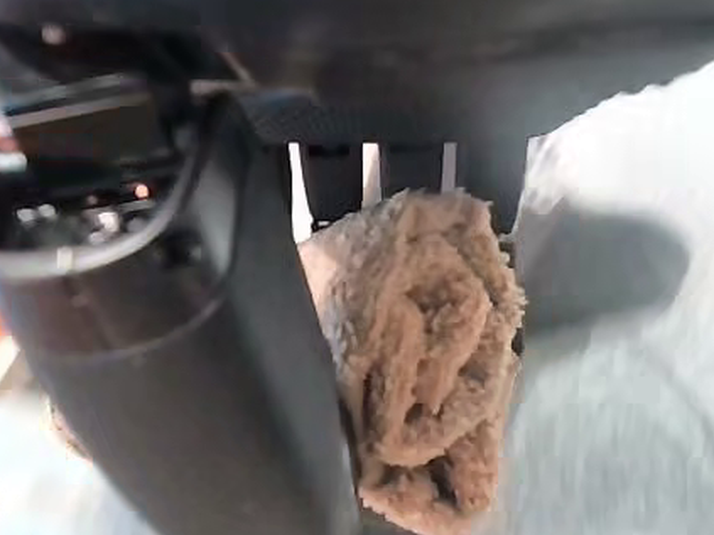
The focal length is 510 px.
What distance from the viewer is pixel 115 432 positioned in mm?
70

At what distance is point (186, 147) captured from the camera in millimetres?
63

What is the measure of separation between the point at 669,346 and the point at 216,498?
0.473 m

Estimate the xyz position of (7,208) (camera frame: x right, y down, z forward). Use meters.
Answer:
(-0.043, -0.007, 0.063)

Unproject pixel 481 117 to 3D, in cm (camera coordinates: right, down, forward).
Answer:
(1.6, -1.9, 6.6)

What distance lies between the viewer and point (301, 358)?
78 millimetres

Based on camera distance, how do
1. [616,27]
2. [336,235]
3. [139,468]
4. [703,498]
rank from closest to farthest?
[616,27] → [139,468] → [336,235] → [703,498]

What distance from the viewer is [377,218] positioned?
0.321 ft

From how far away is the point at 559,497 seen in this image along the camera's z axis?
44.7 centimetres

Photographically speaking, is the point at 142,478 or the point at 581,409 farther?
the point at 581,409

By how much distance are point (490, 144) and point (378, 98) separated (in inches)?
1.83

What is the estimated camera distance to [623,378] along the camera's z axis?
457 mm

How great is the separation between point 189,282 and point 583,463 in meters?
0.478

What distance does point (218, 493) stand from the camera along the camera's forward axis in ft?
0.259

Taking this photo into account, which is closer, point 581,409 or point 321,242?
point 321,242

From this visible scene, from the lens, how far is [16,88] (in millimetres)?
58

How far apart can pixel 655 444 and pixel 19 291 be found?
48.4 centimetres

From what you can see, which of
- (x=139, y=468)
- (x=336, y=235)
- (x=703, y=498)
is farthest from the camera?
(x=703, y=498)

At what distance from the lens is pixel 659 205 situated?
51.5cm

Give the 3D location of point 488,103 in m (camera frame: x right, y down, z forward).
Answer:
(0.016, -0.020, 0.063)

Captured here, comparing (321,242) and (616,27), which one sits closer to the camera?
(616,27)

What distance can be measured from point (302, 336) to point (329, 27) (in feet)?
0.144

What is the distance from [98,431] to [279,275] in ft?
0.107
